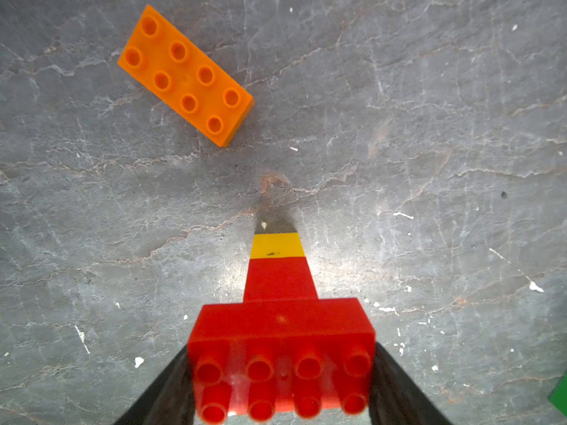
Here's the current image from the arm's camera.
the yellow brick at <277, 246> vs the orange brick at <185, 74>, which is further away -> The yellow brick.
Find the distance between the point at <246, 26> and the camera. [inches] -> 5.4 inches.
Can you estimate how far the orange brick at <185, 74> is from the yellow brick at <277, 246> (inches)? -> 4.0 inches.
Report the depth value at the point at <293, 131>. [inches] -> 6.0 inches.
